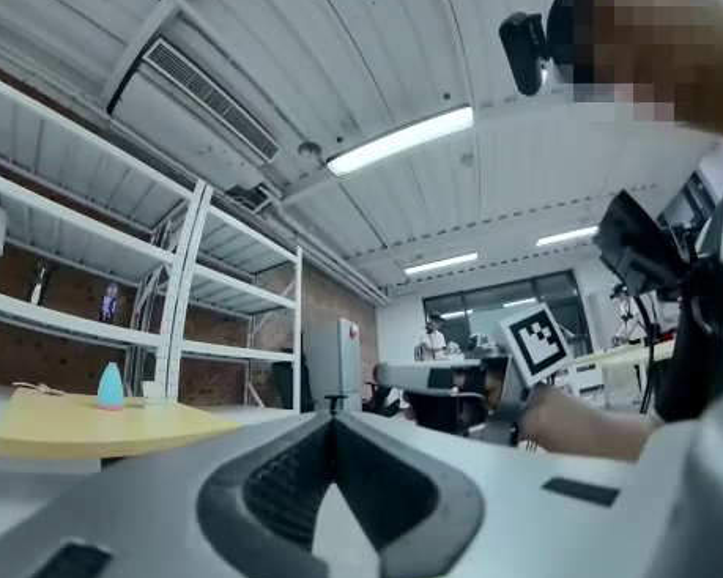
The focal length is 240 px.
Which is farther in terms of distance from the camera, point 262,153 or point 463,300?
point 463,300

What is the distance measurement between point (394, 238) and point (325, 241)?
1.065 metres

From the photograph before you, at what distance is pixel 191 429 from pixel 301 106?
7.184 feet

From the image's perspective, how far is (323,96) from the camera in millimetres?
1584

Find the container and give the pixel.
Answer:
[112,386]

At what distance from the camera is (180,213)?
1.466 metres

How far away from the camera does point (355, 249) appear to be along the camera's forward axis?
3879mm

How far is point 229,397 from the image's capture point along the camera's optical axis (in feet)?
5.673

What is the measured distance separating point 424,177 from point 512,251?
9.268 feet

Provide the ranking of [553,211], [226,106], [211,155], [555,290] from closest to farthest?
1. [226,106]
2. [211,155]
3. [553,211]
4. [555,290]

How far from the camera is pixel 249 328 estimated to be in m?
2.030

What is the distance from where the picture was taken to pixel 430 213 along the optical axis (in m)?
3.114

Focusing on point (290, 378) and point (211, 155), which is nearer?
point (211, 155)

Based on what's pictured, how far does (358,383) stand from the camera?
107.61 inches

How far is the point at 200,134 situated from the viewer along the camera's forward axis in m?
1.382

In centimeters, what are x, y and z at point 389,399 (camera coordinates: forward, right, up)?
(323.8, 42.5, -158.2)

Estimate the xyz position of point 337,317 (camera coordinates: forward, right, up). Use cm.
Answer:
(382.1, -37.9, -46.1)

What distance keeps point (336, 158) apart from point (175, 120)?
1.254 meters
